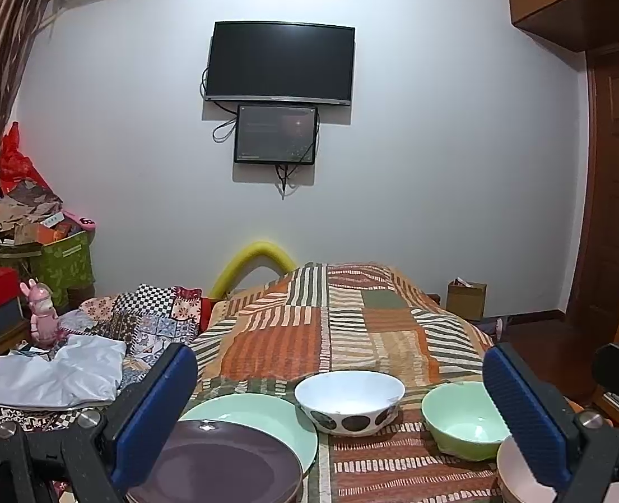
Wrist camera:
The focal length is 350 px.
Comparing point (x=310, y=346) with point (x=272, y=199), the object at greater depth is point (x=272, y=199).
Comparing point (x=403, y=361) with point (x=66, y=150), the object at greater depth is point (x=66, y=150).
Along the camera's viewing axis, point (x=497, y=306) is 2.01 metres out.
